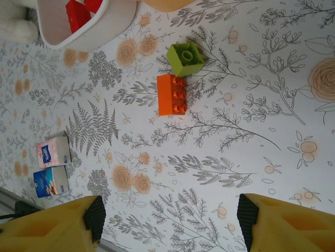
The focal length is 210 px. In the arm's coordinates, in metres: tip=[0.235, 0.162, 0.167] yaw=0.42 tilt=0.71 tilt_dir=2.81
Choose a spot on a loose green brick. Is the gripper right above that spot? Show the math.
Loose green brick: at (185, 58)
Spot straight below the gripper: (245, 160)
Gap right in the picture: about -0.056 m
Gap up in the picture: about 0.115 m
Picture right, in the arm's axes = (cos(yaw), sin(yaw)) = (cos(0.42), sin(0.42)) = (0.913, 0.408)
Picture up, in the arm's axes = (-sin(yaw), cos(yaw)) = (-0.408, 0.913)
Move = gap right * picture right + gap up * picture up = -0.056 * (0.913, 0.408) + 0.115 * (-0.408, 0.913) = (-0.098, 0.082) m
Target = tip + move = (0.235, 0.162) + (-0.098, 0.082) = (0.137, 0.244) m
Distance to move = sqrt((-0.098)^2 + 0.082^2) = 0.128 m
Lined up (within 0.02 m)? 0.128 >= 0.02, so no
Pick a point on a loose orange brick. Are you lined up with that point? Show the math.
Loose orange brick: at (171, 94)
Spot straight below the gripper: (245, 160)
Gap right in the picture: about -0.073 m
Gap up in the picture: about 0.075 m
Picture right, in the arm's axes = (cos(yaw), sin(yaw)) = (cos(0.42), sin(0.42)) = (0.913, 0.408)
Picture up, in the arm's axes = (-sin(yaw), cos(yaw)) = (-0.408, 0.913)
Move = gap right * picture right + gap up * picture up = -0.073 * (0.913, 0.408) + 0.075 * (-0.408, 0.913) = (-0.097, 0.039) m
Target = tip + move = (0.235, 0.162) + (-0.097, 0.039) = (0.138, 0.201) m
Distance to move = sqrt((-0.097)^2 + 0.039^2) = 0.105 m
Lined up (within 0.02 m)? 0.105 >= 0.02, so no
